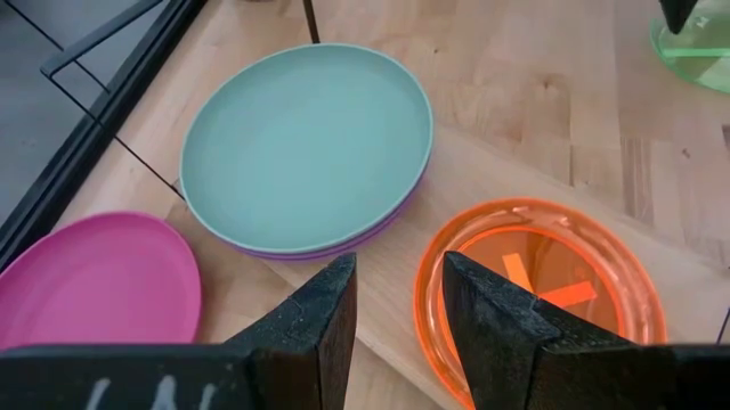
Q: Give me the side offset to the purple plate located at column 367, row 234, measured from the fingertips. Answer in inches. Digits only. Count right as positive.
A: -0.4
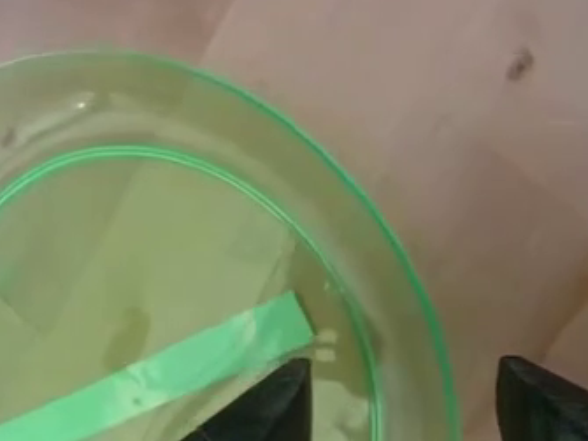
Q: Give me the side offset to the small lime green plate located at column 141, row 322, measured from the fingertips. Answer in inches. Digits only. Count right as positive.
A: -2.4
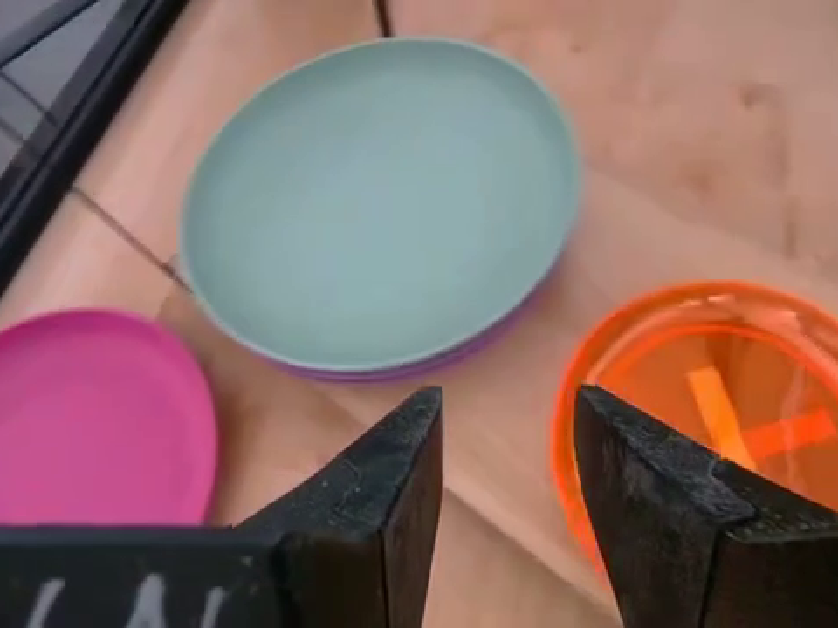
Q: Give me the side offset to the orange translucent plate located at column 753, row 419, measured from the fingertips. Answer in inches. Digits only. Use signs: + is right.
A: 4.8
